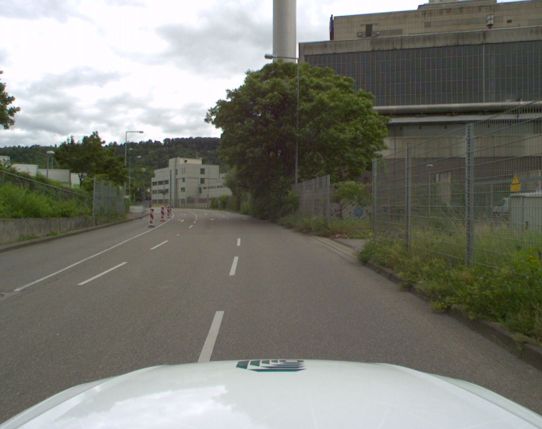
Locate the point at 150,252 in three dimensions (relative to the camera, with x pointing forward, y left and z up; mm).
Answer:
(13512, 3932, -1209)

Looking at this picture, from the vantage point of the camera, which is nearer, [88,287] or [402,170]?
[88,287]

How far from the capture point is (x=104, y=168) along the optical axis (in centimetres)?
3788

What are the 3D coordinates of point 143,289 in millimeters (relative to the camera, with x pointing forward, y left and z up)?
(7717, 2378, -1362)

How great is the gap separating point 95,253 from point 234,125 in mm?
19297

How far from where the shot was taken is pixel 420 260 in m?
7.44

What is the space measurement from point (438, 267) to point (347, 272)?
8.76 feet

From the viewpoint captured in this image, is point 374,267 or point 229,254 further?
point 229,254

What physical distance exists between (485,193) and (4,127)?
78.9 feet

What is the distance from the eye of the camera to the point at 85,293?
755 cm

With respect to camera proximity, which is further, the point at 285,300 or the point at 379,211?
the point at 379,211

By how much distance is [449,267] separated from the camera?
21.1ft

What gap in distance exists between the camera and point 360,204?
1779cm

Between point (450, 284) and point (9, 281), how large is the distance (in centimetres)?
864

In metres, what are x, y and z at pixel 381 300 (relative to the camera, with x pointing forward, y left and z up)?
(6.57, -1.74, -1.33)

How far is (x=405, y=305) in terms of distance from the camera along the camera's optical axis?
6185 millimetres

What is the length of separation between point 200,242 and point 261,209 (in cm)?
2038

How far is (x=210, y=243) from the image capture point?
52.4ft

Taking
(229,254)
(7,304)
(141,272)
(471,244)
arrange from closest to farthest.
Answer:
(471,244) < (7,304) < (141,272) < (229,254)

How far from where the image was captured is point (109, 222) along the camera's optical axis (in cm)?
3183

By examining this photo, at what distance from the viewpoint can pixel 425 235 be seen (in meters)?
7.86

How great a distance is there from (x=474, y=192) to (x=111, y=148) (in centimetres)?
5145

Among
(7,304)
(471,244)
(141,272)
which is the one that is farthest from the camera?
(141,272)
